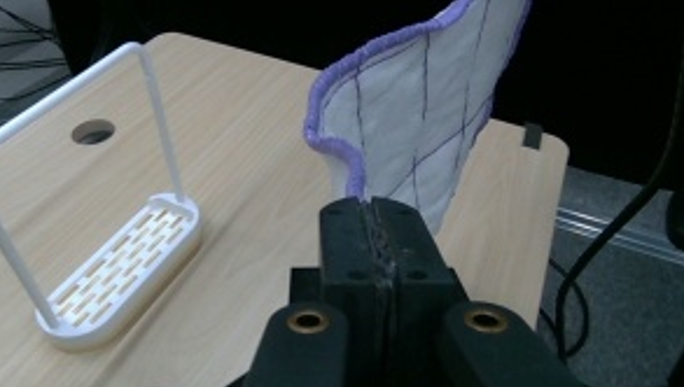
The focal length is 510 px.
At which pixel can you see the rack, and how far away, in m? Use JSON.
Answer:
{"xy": [110, 248], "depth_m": 0.445}

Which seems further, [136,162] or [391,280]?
[136,162]

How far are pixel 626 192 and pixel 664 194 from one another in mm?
158

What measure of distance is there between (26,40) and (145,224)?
1.858 meters

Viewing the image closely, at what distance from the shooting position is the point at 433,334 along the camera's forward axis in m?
0.078

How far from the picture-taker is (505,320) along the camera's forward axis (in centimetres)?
7.1

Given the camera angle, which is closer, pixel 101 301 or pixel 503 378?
pixel 503 378

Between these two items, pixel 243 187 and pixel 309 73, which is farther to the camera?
pixel 309 73

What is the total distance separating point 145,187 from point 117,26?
45.57 inches

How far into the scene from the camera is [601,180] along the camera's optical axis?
4.649ft

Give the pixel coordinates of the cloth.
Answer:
(426, 117)

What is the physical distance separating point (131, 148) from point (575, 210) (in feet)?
3.760

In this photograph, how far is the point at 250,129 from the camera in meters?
0.603

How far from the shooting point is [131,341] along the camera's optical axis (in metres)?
0.396

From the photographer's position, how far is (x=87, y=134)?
596mm

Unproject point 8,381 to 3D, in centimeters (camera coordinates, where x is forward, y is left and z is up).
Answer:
(36.5, 25.0, -14.1)

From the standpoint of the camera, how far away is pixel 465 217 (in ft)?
1.698

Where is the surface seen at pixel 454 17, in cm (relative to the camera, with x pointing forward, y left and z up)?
(20.9, -4.5, 7.2)

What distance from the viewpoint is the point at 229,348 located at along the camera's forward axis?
15.68 inches
